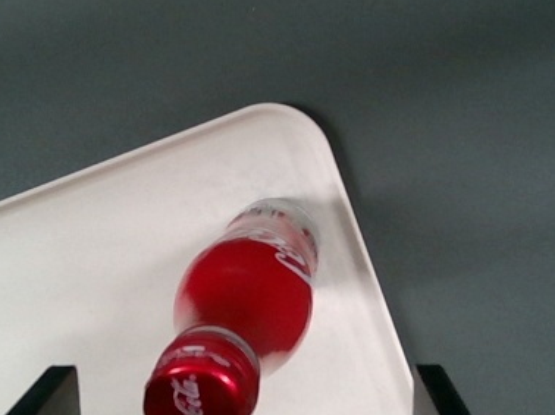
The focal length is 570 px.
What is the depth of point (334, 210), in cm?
31.6
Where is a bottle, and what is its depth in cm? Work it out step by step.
Position in the image: (244, 292)
Opposite edges: (177, 299), (289, 355)
Size in pixels = sqrt((289 - 177)**2 + (355 - 299)**2) = 125 px
Actual size ~ 4.4 cm
Distance = focal length * actual size / size in pixels = 570 * 4.4 / 125 = 20.1 cm
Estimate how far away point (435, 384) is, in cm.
12.5
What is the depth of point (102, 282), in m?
0.330
